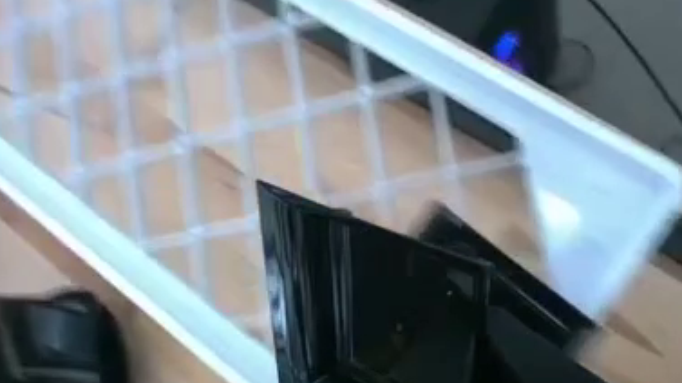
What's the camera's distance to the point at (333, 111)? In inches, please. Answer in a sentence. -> Along the camera's viewing axis, the point at (333, 111) is 8.6 in out.
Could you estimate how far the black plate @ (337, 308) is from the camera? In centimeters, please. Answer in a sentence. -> The distance from the camera to the black plate @ (337, 308) is 14.9 cm.
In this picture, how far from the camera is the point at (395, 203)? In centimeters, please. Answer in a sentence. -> The point at (395, 203) appears at a camera distance of 20.6 cm.
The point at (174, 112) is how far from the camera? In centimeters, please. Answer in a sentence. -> From the lens, the point at (174, 112) is about 24.5 cm away.
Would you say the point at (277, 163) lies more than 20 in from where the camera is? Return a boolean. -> False
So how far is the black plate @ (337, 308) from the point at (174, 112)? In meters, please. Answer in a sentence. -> The vector from the black plate @ (337, 308) to the point at (174, 112) has a length of 0.130 m.
